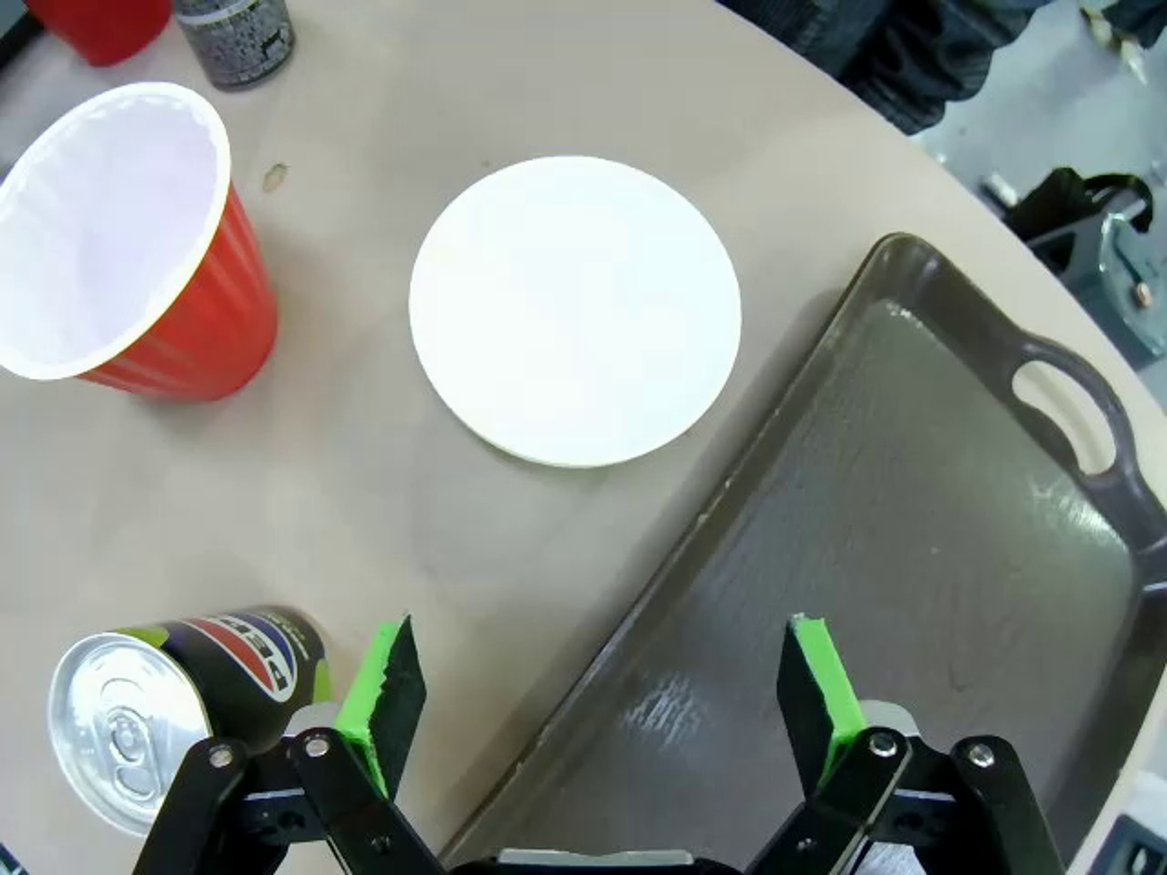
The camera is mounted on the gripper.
width of the bowl: 11 centimetres
the can located at [174, 713] → the bowl located at [575, 307] length: 17 centimetres
the can vs the bowl nearer camera: The can
